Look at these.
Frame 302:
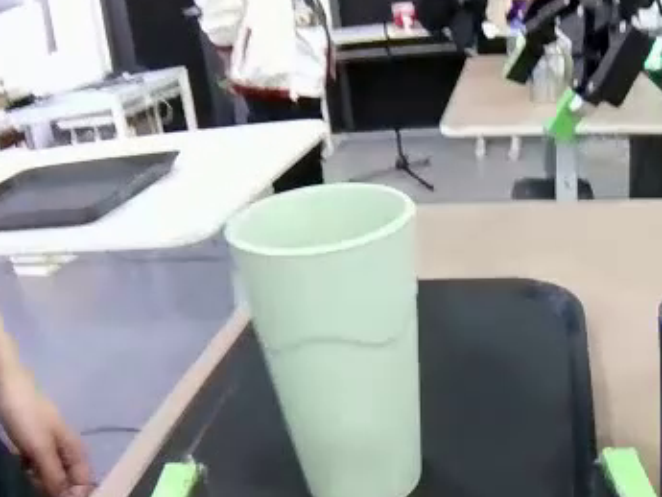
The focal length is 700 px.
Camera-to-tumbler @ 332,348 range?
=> 30.6 cm
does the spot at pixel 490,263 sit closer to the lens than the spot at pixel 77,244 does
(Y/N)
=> Y
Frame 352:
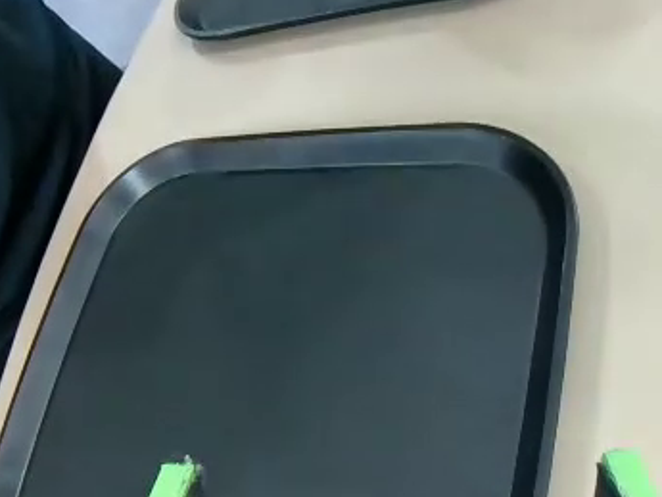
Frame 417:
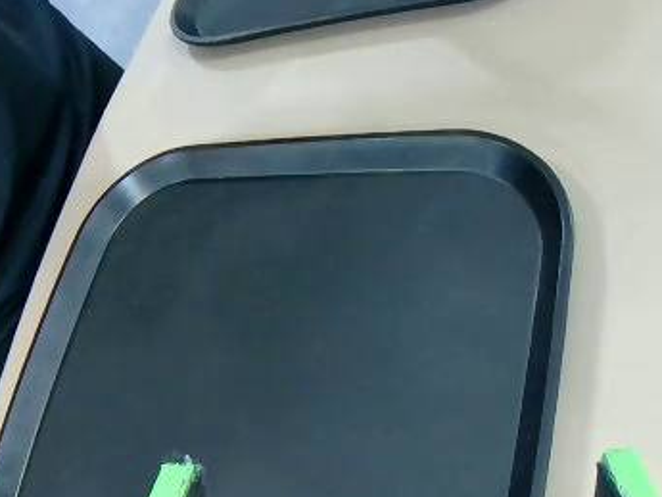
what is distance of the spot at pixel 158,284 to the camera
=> 35.2 cm
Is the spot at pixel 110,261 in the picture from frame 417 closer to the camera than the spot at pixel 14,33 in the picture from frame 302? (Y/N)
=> Y
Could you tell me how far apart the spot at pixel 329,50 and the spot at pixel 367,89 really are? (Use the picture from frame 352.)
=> 4.8 cm
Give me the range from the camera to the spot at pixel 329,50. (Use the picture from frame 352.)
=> 40.0 cm
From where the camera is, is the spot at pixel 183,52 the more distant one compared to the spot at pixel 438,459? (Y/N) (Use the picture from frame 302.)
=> Y
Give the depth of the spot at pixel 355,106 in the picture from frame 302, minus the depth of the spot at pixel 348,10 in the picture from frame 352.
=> 460.5 cm
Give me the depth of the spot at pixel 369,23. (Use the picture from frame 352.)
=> 40.0 cm
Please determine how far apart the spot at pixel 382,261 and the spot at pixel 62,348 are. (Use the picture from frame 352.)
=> 18.4 cm
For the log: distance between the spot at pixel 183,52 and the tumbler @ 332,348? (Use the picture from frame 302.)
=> 512.8 cm
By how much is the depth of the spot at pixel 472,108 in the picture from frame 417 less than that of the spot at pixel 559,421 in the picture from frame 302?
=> 6.4 cm
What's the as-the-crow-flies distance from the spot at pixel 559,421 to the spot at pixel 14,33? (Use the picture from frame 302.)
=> 402.4 cm
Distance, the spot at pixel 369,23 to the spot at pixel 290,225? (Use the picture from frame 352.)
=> 14.4 cm
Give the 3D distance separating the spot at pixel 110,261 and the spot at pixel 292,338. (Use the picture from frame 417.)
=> 13.4 cm
